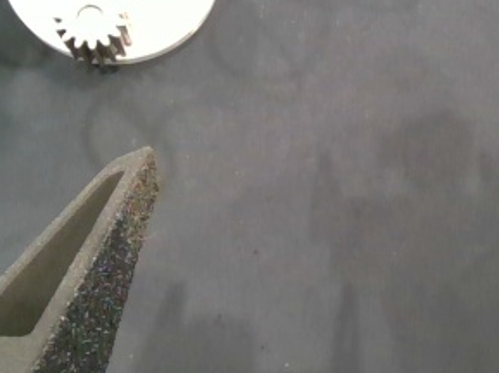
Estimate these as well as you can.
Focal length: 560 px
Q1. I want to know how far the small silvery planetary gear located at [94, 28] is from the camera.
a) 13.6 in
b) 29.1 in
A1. a

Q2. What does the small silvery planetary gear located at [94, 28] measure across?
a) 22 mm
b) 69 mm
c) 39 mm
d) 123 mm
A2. c

